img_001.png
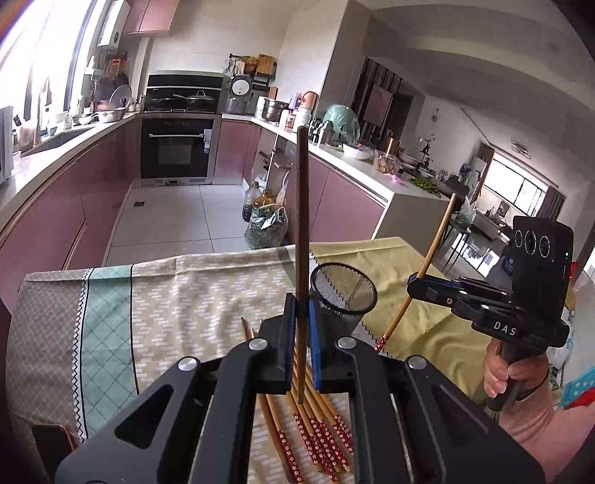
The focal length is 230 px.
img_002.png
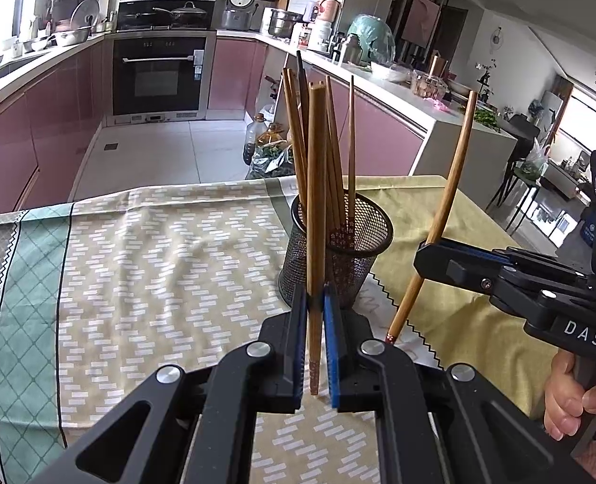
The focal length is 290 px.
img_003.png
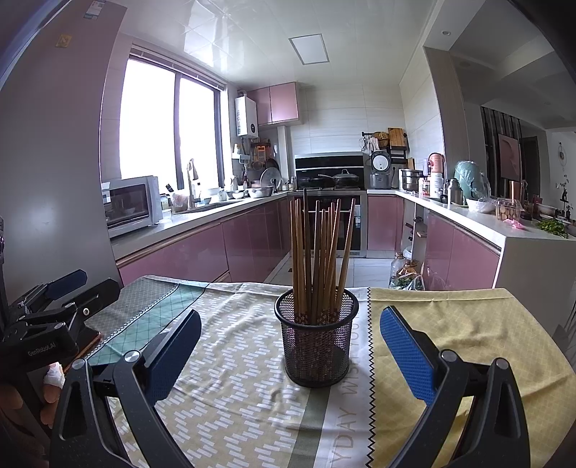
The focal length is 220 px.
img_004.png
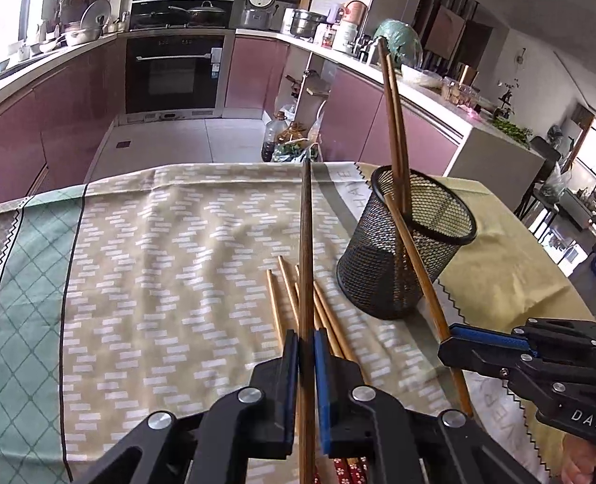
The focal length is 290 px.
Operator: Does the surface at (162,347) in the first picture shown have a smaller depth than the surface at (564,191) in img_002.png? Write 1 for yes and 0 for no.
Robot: 1
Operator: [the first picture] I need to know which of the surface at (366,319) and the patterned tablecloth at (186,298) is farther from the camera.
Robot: surface at (366,319)
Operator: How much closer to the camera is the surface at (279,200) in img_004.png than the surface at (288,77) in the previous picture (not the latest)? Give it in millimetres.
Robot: 1836
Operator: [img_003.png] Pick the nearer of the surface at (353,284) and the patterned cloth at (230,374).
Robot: patterned cloth at (230,374)
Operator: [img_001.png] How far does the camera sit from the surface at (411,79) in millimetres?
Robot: 3076
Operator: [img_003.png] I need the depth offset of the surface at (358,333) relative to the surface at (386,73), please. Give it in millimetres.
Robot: -1526
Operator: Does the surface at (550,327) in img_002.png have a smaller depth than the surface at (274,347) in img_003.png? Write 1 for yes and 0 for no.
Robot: 1
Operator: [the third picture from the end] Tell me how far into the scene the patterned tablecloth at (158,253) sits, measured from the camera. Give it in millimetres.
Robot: 293
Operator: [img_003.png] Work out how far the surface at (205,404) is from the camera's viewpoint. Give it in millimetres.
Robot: 196
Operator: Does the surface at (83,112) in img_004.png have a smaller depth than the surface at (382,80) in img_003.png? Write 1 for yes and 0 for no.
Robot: 1
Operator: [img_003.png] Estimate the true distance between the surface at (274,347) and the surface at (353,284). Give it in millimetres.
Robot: 1765
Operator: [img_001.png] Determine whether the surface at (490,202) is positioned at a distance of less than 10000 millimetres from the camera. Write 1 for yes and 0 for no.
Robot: 1
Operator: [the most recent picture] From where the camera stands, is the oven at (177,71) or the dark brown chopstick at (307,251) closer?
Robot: dark brown chopstick
